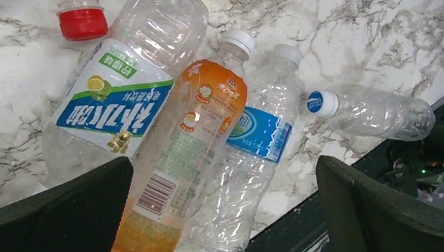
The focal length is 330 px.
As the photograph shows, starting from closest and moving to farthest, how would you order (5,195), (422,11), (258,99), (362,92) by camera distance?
(5,195) → (258,99) → (362,92) → (422,11)

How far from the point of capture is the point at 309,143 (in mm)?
411

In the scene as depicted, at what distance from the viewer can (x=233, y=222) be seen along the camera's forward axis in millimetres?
297

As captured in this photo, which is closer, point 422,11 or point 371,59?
point 371,59

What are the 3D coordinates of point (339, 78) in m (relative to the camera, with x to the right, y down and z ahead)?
(0.159, -0.064, 0.429)

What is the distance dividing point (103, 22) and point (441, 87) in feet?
1.88

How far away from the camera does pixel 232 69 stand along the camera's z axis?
28.7 centimetres

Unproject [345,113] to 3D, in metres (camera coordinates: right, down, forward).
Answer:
(0.146, -0.015, 0.377)

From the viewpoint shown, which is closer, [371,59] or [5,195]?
[5,195]

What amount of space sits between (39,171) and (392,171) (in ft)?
1.52

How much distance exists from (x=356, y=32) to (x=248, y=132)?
250mm

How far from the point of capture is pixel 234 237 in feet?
0.97

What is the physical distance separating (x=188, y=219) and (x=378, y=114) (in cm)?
26.7

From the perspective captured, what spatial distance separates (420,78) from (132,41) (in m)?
0.49

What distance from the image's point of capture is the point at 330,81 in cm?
42.0

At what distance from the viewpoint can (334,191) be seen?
0.407ft

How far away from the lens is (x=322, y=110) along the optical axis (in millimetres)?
357

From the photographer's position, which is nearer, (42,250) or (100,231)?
(42,250)

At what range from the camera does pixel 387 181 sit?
48.2cm

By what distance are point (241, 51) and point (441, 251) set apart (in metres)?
0.26

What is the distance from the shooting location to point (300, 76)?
0.40m

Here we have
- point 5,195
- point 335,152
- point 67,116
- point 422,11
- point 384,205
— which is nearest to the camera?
point 384,205

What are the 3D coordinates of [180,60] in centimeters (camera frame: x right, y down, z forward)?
(-3.2, -5.0, 25.3)
